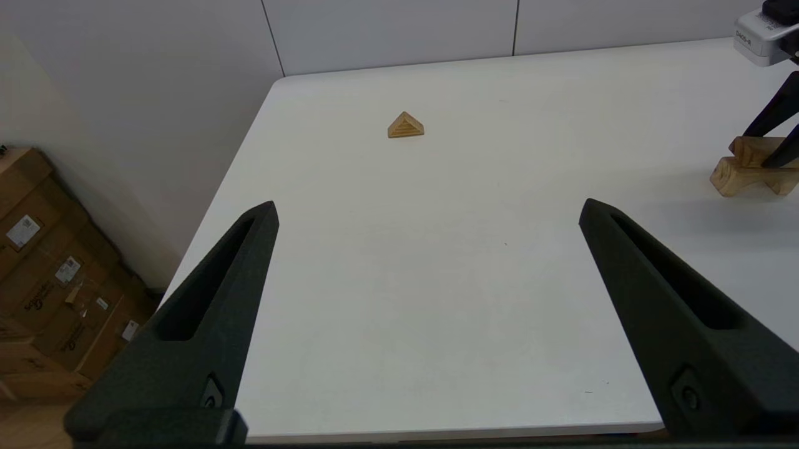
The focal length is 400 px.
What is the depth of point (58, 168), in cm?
92.0
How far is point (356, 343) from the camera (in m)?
0.322
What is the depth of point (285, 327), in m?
0.338
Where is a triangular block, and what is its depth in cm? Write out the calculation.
Position in the image: (406, 126)
Opposite edges: (389, 125), (419, 122)
Size in the image = √((419 − 389)² + (125 − 122)²) = 30 px
True size ≈ 4.0 cm
Depth = focal length × true size ÷ size in the image = 400 × 4.0 ÷ 30 = 53.3 cm
